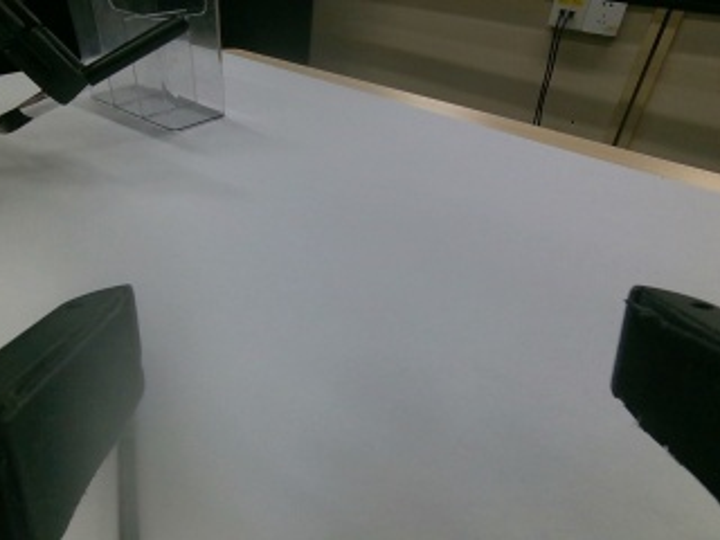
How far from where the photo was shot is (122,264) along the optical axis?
25.1cm

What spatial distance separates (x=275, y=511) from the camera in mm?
156

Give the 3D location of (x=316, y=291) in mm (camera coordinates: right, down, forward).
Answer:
(-23, 11, 247)

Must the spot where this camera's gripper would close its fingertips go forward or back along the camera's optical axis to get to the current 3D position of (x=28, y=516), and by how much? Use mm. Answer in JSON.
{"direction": "back", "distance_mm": 58}

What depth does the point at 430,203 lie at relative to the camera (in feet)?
1.077

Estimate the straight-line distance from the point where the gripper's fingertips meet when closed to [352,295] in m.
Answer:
0.134

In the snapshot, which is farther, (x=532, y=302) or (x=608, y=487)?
(x=532, y=302)

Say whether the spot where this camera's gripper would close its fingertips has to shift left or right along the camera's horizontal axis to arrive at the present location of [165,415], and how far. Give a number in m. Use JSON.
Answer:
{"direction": "left", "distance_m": 0.076}

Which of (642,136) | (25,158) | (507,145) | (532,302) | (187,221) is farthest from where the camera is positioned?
(642,136)

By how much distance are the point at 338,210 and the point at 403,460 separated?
17.6 centimetres

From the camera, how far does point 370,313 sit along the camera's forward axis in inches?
9.29

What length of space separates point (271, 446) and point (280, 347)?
0.049 metres

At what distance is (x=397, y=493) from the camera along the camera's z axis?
0.542ft

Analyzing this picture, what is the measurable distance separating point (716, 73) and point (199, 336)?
1.454 m

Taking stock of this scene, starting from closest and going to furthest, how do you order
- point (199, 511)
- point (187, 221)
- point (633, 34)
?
point (199, 511) → point (187, 221) → point (633, 34)

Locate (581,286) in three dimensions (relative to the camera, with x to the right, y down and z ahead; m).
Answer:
(0.117, 0.009, 0.266)

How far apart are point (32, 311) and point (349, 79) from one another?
491 millimetres

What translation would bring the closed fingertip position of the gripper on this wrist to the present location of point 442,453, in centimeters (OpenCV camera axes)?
(2.7, 6.0, 6.6)

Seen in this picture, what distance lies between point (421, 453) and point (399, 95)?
480 mm

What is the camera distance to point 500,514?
0.162 meters

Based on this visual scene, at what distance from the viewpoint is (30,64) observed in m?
0.279

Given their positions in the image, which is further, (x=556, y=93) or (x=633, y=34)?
(x=556, y=93)

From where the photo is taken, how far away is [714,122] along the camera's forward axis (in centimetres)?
126.6

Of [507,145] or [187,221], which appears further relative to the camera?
[507,145]

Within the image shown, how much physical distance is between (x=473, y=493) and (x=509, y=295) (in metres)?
0.115

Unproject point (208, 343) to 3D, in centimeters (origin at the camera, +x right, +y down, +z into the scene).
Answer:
(-6.7, 3.2, 21.2)

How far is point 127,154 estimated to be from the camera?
0.355 m
